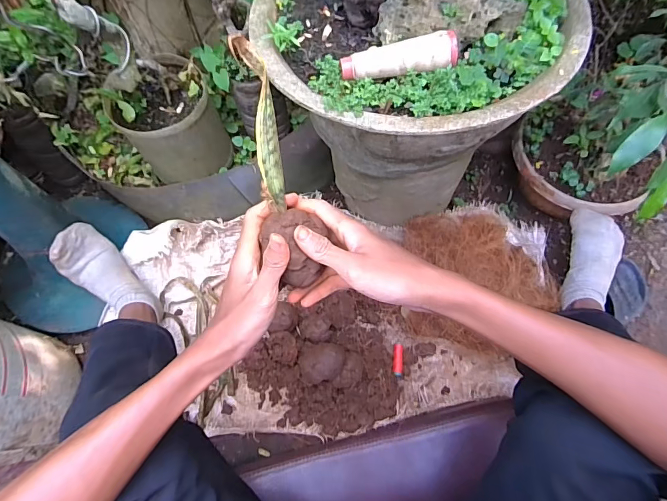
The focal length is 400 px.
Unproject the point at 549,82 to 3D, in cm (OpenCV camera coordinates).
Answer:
(22.1, -17.2, 40.3)

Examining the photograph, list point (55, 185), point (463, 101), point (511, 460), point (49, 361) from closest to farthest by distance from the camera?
1. point (511, 460)
2. point (463, 101)
3. point (49, 361)
4. point (55, 185)

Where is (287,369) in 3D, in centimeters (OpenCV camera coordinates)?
(-8.3, 21.5, 72.2)

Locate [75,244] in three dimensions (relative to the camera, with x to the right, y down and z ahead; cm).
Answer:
(-43.0, -1.0, 67.1)

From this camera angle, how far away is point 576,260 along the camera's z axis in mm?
673

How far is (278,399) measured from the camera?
2.322 ft

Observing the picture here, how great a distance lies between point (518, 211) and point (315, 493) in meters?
0.649

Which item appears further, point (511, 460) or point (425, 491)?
point (425, 491)

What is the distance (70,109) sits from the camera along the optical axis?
31.92 inches

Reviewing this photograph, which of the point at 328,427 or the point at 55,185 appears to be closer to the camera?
the point at 328,427

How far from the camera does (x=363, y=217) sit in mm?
727

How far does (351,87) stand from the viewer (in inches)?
16.40

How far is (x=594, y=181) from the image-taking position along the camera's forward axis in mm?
691

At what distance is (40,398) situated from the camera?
1.984ft

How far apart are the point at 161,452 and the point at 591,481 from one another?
0.347 m

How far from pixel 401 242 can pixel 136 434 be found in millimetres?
523

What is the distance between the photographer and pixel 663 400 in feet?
0.843

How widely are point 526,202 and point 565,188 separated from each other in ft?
0.421

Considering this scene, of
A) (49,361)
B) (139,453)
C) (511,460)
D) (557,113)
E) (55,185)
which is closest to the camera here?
(139,453)

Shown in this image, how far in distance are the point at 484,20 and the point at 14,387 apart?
0.760 metres

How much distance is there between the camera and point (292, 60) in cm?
45.1

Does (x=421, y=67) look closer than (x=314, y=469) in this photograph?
Yes

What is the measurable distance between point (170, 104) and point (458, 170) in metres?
0.460
